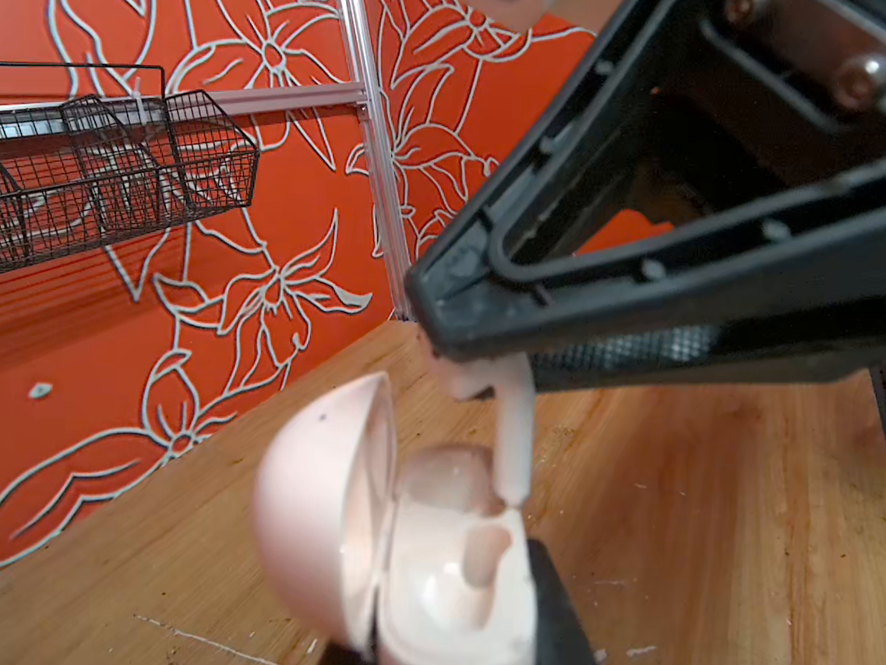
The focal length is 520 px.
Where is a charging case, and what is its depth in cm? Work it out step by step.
Location: (400, 552)
Opposite edges: (331, 638), (511, 507)
Size in the image = √((511 − 331)² + (638 − 507)²) = 223 px
True size ≈ 3.0 cm
Distance = focal length × true size ÷ size in the image = 520 × 3.0 ÷ 223 = 7.0 cm
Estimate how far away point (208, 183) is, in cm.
65.9
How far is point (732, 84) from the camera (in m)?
0.10
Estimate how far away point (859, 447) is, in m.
0.45
